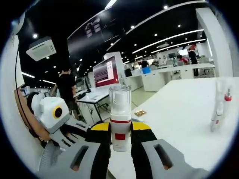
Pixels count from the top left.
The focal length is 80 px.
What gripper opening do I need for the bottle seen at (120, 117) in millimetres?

Roughly 27 mm.

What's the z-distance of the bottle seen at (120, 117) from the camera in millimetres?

93 mm from the camera.

